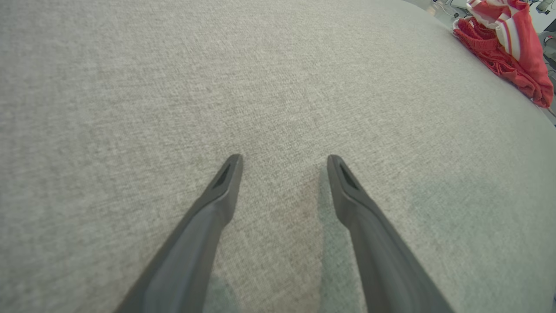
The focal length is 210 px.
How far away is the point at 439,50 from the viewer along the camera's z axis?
262 millimetres

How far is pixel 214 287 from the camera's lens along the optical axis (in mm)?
70

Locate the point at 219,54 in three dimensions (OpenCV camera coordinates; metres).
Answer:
(-0.033, -0.053, 0.118)

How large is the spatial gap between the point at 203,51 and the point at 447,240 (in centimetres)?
16.8

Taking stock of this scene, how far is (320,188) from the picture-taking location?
98 millimetres

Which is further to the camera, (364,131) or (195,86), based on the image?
(364,131)

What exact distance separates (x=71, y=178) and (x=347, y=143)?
0.119 metres

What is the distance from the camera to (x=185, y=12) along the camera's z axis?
129 mm

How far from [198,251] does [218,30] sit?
12.4 centimetres

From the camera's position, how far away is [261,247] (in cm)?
8.0

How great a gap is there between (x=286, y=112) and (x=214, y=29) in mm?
71

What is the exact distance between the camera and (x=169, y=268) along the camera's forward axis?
0.186ft

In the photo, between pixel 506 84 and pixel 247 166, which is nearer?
pixel 247 166

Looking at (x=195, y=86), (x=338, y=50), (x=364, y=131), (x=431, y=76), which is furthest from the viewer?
(x=431, y=76)

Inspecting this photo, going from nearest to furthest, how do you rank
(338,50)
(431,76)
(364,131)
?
(364,131), (338,50), (431,76)

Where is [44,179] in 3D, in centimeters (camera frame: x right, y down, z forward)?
(-7.8, 1.0, 6.7)

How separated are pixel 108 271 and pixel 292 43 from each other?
0.499ft

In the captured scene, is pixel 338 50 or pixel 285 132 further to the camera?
pixel 338 50

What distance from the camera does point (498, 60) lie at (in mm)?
312

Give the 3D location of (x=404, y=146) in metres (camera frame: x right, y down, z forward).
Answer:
(0.079, -0.002, 0.132)

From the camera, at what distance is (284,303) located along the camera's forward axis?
74 mm

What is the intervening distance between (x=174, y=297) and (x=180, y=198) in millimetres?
33

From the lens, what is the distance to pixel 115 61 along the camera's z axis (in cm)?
9.6
